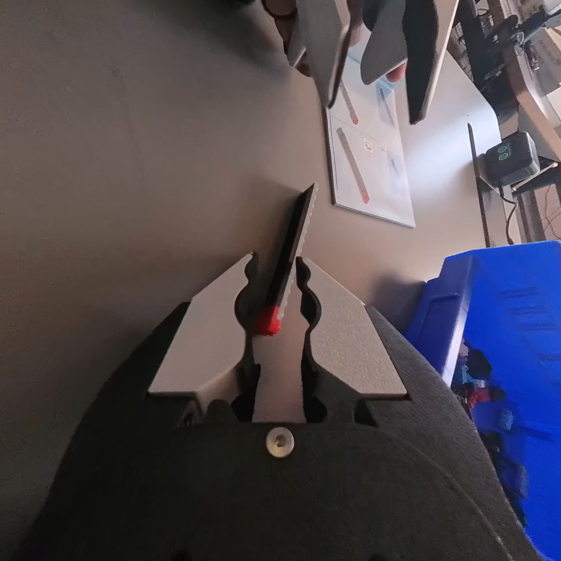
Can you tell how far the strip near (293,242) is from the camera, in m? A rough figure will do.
0.17 m.
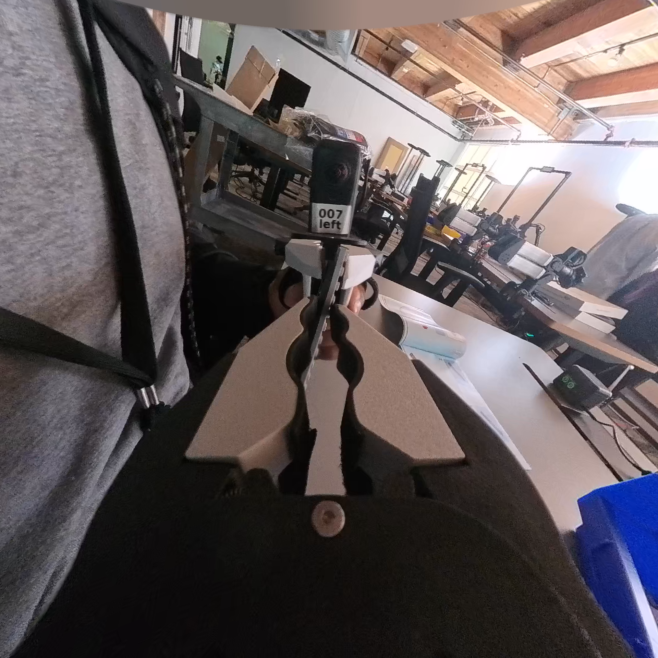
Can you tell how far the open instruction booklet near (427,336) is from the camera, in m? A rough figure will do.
0.46 m.
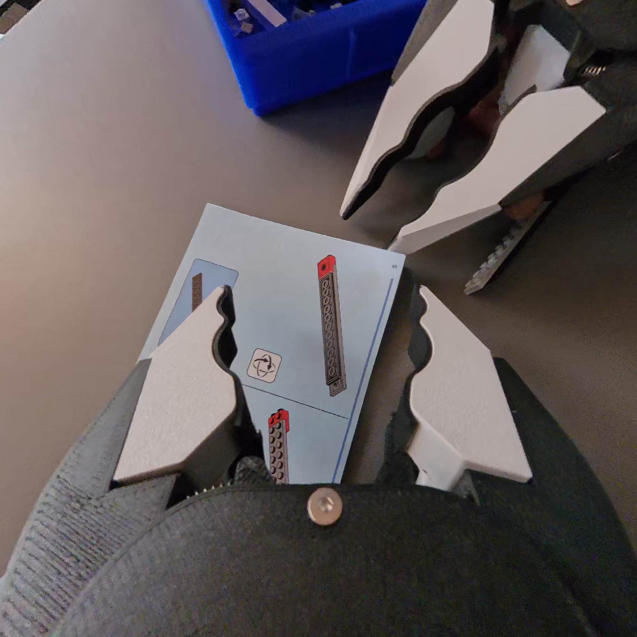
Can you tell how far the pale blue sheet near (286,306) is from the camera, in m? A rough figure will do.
0.17 m.
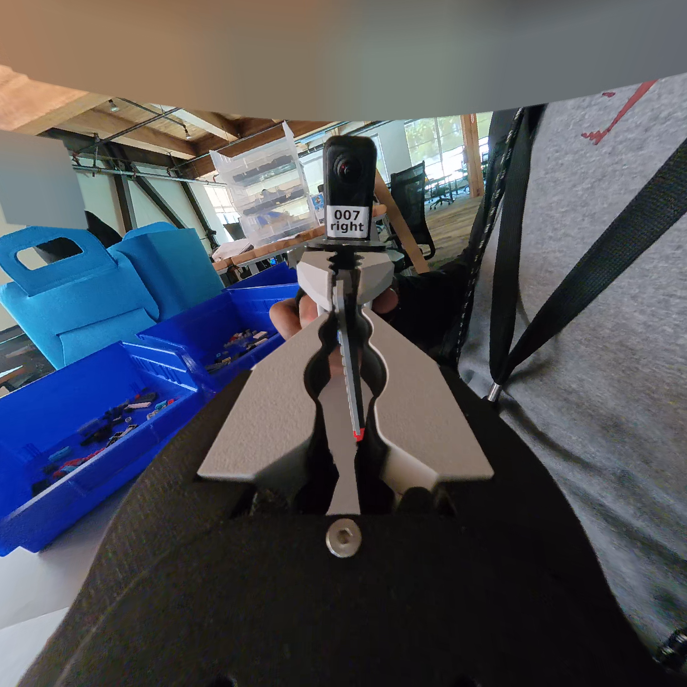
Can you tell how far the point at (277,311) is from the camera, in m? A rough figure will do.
0.24 m.
